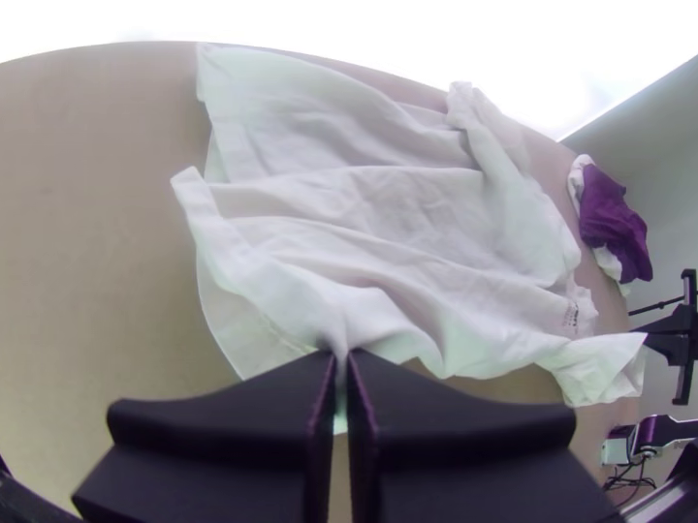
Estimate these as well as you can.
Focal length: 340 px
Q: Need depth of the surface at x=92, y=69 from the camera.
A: 8.7 inches
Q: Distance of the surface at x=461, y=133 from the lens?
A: 15.6 inches
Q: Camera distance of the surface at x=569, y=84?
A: 28.3 inches
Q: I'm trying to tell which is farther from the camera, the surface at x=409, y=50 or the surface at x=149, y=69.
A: The surface at x=409, y=50
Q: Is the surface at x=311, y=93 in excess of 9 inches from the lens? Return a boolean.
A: True
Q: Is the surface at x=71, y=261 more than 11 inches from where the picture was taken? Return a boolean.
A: False
